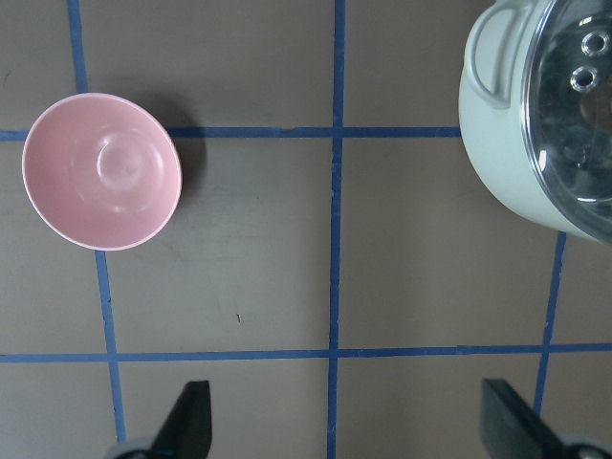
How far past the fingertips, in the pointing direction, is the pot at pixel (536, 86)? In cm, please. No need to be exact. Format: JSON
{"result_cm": 16}
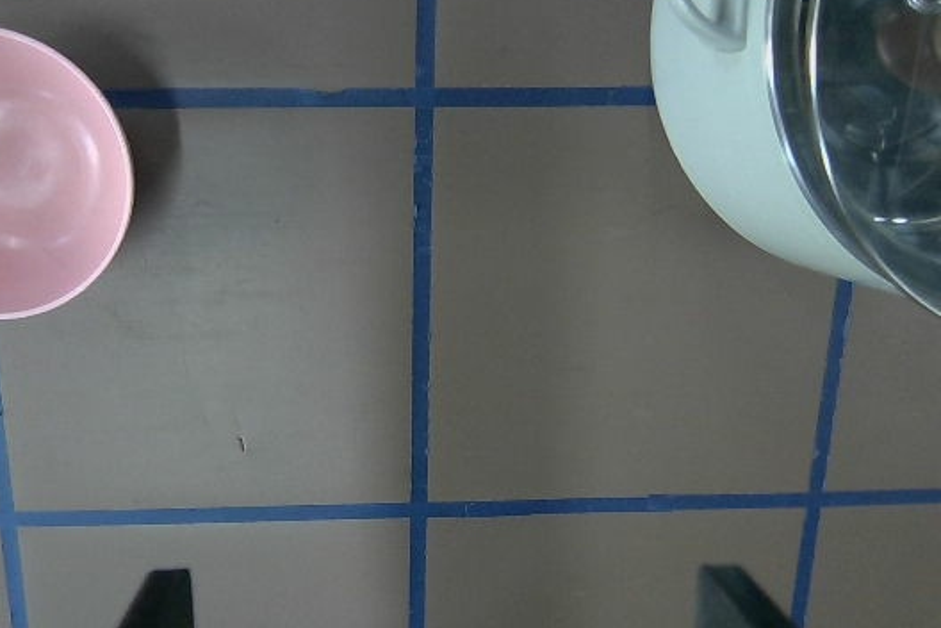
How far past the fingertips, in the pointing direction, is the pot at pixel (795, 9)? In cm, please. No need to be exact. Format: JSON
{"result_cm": 16}
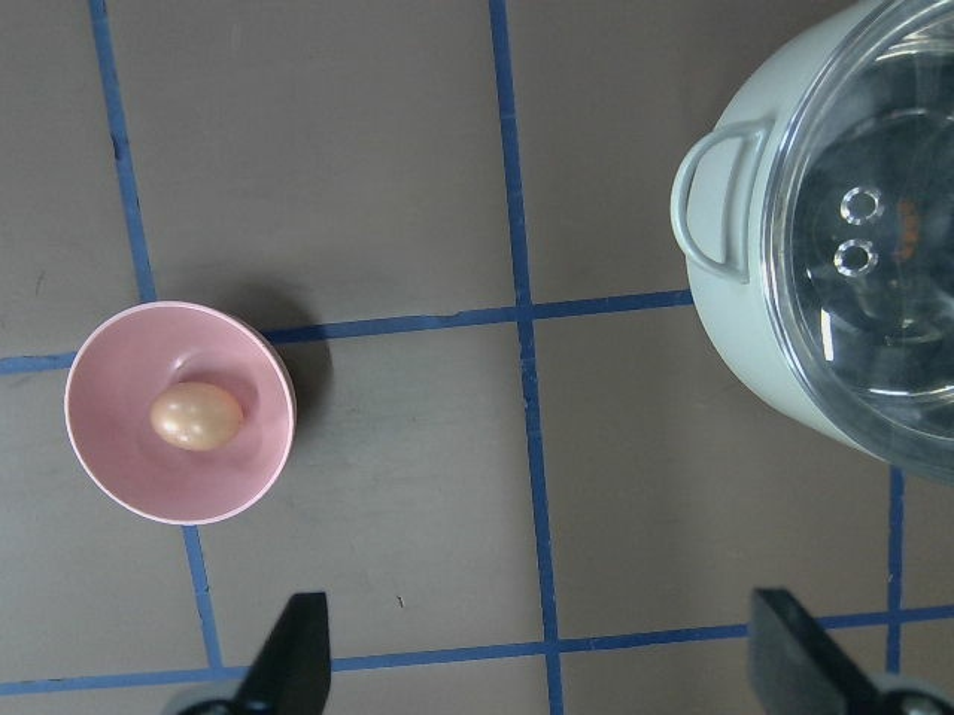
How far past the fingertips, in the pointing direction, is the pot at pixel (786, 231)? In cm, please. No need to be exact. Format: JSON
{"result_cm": 16}
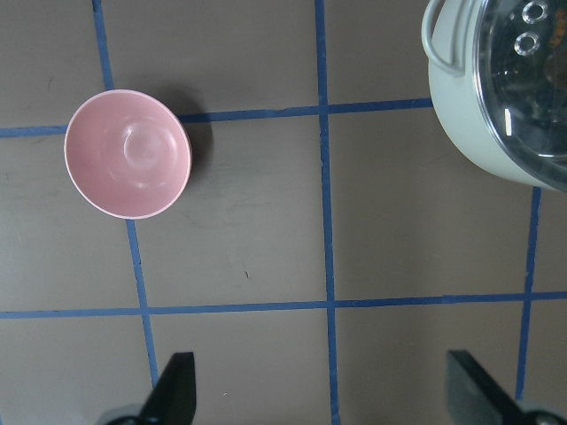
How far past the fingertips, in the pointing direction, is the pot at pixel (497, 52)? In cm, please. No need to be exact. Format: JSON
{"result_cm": 19}
